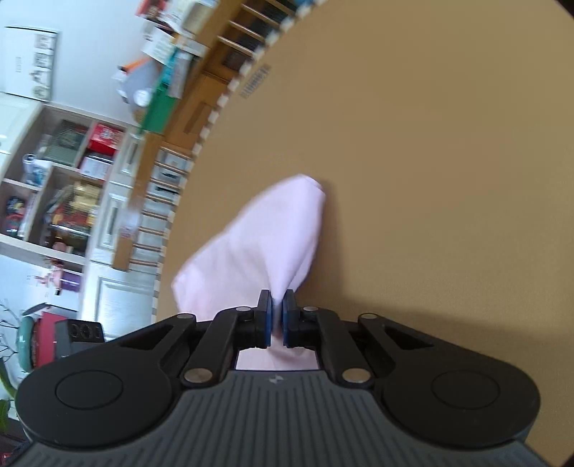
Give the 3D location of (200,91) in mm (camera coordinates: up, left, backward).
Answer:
(528, 287, -869)

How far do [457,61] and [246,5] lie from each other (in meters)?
0.74

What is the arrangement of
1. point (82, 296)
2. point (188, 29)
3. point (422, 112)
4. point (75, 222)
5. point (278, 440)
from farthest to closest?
point (75, 222), point (82, 296), point (188, 29), point (422, 112), point (278, 440)

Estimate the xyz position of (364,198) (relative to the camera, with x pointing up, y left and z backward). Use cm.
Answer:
(1.9, -4.7, -14.0)

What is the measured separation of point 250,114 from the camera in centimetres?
33.0

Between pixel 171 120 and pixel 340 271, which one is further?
pixel 171 120

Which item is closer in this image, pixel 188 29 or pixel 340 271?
pixel 340 271

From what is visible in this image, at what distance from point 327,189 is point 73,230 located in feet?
4.78

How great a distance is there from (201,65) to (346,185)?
893 millimetres

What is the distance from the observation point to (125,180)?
1301 mm

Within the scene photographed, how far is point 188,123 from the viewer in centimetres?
99.7

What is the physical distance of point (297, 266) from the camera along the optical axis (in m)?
0.16

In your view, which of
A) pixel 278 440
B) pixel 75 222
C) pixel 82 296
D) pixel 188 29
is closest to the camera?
pixel 278 440

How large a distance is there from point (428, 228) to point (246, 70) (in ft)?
1.46

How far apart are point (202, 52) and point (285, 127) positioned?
0.75 m

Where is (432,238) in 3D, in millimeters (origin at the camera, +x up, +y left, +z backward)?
(-2, -67, -102)

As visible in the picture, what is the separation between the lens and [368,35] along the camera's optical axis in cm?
16.3

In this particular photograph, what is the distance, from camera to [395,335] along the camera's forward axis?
7.5 centimetres

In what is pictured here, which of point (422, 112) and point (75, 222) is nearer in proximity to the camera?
point (422, 112)

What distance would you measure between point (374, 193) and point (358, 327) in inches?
3.05

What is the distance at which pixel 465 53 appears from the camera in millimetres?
91

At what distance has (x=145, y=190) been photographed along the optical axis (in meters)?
0.83

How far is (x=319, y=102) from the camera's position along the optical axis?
0.649ft
